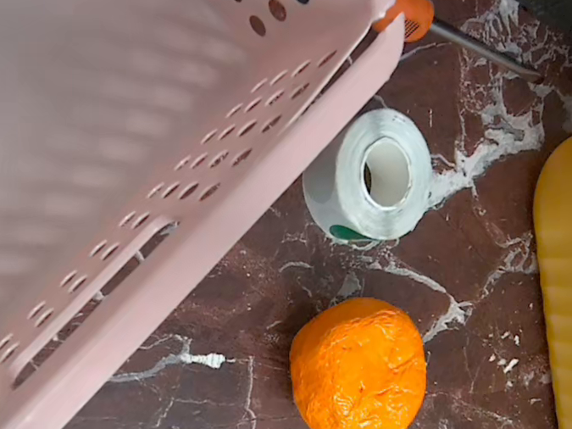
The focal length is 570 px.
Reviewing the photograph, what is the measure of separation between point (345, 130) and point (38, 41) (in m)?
0.127

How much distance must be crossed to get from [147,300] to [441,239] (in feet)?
0.678

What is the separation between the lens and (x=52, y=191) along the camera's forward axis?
0.701 ft

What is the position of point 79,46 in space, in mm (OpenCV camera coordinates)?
(-80, -59, 223)

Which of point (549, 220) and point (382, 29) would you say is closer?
point (382, 29)

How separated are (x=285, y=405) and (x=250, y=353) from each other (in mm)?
31

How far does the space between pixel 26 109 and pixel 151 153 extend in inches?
1.93

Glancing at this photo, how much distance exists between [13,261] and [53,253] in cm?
1.5

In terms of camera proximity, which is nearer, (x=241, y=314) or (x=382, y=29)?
(x=382, y=29)

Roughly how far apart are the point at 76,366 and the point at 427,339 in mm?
217

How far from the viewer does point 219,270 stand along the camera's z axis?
0.822 ft

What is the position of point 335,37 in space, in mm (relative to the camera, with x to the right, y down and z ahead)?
(16, -54, 206)

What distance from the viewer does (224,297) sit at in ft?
0.824

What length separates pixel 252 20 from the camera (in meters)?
0.238

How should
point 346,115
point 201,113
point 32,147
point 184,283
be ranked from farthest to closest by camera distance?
1. point 201,113
2. point 32,147
3. point 346,115
4. point 184,283

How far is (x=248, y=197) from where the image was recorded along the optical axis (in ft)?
0.546

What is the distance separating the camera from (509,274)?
34.3 cm

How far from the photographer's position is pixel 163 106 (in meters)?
0.238

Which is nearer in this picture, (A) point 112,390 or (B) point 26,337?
(B) point 26,337

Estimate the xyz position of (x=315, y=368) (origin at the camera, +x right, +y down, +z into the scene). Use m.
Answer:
(0.012, 0.062, 0.238)

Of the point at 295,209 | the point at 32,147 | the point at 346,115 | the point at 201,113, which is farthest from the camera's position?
the point at 295,209

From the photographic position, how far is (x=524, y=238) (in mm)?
349

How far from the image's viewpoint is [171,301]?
0.504 feet
